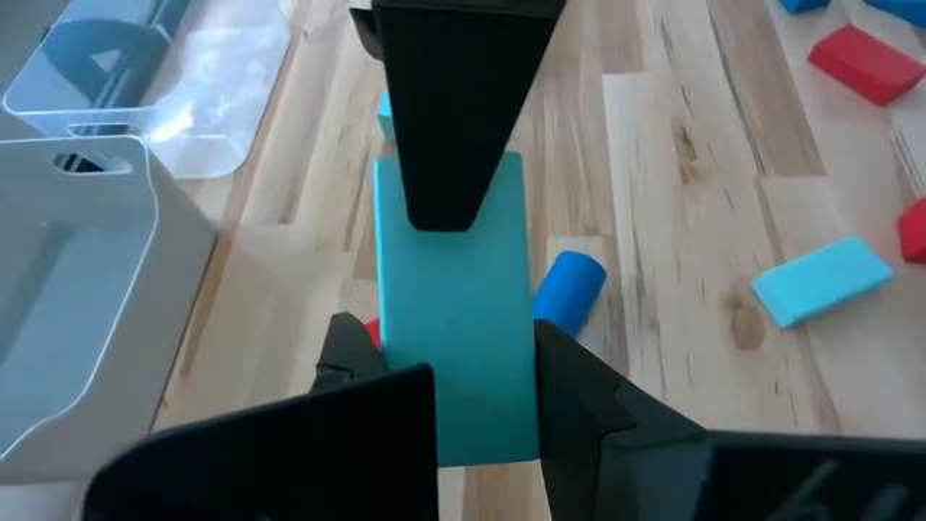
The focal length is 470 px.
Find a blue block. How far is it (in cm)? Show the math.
Location: (837, 272)
Opposite edges: (765, 304), (876, 255)
Apparent size = √((876 - 765)² + (304 - 255)²) = 121 px
Real size ≈ 6.3 cm
Depth = focal length · real size / apparent size = 470 · 6.3 / 121 = 24.5 cm
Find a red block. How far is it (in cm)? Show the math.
Location: (860, 60)
Opposite edges: (853, 88), (880, 40)
Apparent size = √((880 - 853)² + (88 - 40)²) = 55 px
Real size ≈ 3.6 cm
Depth = focal length · real size / apparent size = 470 · 3.6 / 55 = 30.8 cm
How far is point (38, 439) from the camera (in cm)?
20.9
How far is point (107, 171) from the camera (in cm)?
31.8
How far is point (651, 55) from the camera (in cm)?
35.8
